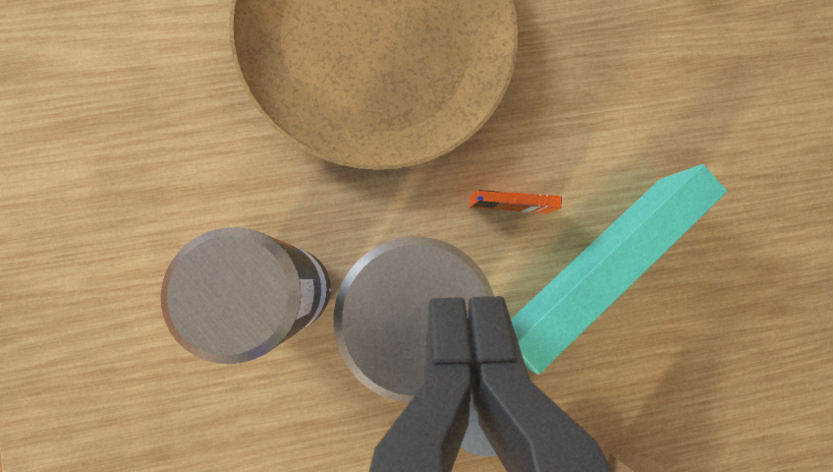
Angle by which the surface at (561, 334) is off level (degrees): 0 degrees
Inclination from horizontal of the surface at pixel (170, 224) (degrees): 0 degrees
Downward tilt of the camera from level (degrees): 83 degrees
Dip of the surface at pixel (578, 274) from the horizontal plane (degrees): 90 degrees
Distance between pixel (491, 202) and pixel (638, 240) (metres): 0.091 m
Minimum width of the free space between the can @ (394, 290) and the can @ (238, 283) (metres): 0.012 m
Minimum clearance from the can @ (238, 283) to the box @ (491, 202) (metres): 0.105 m
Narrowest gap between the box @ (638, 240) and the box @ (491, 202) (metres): 0.036 m
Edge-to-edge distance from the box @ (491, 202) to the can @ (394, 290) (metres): 0.043 m
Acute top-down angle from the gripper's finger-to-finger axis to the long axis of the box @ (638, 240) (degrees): 40 degrees
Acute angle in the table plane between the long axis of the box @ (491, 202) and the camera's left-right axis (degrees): 3 degrees
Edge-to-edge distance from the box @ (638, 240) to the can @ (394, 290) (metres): 0.027 m
